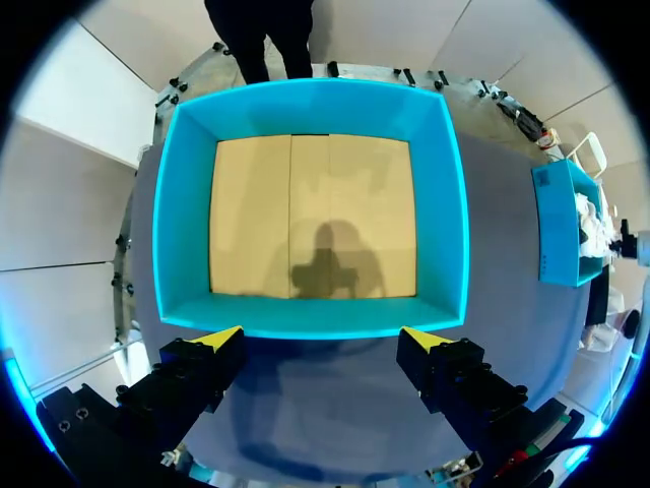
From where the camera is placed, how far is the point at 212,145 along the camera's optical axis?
0.322 m

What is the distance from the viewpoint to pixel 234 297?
32.5 cm

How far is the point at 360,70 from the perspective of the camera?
3.516 ft

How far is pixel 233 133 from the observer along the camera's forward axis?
31.7cm

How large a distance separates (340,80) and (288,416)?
0.581 metres

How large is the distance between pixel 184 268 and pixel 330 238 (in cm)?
23.0

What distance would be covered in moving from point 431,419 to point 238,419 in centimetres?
45.4

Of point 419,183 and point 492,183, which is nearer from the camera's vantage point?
point 419,183

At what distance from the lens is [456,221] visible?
0.718 feet

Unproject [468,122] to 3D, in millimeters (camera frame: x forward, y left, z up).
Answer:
(1094, -1058, 919)

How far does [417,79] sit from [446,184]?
1551 millimetres

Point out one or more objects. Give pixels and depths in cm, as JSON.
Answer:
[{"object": "empty box", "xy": [305, 102], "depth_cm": 24.8}]

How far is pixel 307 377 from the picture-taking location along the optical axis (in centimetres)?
34.5

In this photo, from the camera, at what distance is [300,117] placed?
28.5 cm

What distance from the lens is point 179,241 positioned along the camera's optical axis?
253 millimetres

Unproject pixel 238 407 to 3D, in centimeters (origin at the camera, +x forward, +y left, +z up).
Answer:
(34.5, 18.4, -34.2)

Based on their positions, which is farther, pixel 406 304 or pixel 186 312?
pixel 406 304

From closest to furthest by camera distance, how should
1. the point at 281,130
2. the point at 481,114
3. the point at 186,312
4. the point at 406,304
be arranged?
the point at 186,312, the point at 406,304, the point at 281,130, the point at 481,114
